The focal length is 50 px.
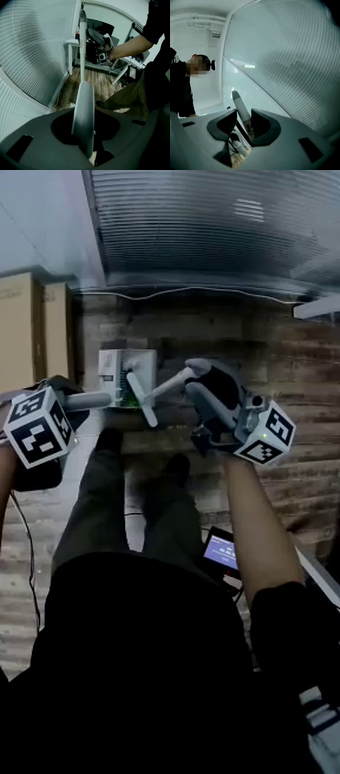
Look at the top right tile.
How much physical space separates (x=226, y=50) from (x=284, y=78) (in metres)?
1.238

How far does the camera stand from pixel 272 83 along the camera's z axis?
440 millimetres

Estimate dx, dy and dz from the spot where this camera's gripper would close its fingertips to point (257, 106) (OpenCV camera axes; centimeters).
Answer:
(6.1, 21.4, 49.4)

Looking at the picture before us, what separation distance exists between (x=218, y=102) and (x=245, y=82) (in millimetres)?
2403

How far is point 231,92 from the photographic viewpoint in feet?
3.533

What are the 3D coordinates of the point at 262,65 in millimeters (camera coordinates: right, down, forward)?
(74, -184, 467)

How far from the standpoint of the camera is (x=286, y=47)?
0.982 feet

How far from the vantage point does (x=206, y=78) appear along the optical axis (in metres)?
1.250

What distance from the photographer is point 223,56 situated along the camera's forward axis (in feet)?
3.463

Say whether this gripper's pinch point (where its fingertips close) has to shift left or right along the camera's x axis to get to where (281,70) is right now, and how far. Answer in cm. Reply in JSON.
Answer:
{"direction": "right", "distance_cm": 23.6}

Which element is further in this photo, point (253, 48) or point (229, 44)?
point (229, 44)

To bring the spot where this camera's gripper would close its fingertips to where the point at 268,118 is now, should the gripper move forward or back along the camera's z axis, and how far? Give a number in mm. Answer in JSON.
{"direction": "back", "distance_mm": 33}

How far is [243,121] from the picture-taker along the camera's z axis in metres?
0.089

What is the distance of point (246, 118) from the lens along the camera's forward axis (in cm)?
9.2

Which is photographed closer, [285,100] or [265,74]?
[285,100]

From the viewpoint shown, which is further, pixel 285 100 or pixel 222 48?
pixel 222 48

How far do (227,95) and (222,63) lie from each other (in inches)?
38.38

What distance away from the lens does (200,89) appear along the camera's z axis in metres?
1.215

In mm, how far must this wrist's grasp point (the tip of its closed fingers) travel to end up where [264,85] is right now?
415

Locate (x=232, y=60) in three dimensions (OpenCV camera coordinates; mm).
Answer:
(-410, -466, 801)

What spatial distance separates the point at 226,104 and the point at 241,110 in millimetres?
1977

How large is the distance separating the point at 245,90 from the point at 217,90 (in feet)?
5.933

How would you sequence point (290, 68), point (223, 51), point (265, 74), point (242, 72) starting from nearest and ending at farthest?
point (290, 68) < point (265, 74) < point (242, 72) < point (223, 51)

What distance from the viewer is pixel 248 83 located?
0.632m

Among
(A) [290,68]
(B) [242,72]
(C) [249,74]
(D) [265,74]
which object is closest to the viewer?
(A) [290,68]

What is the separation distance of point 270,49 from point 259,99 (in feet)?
1.633

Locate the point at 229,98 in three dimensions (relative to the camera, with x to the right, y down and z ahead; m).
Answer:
(-0.709, 0.371, 1.257)
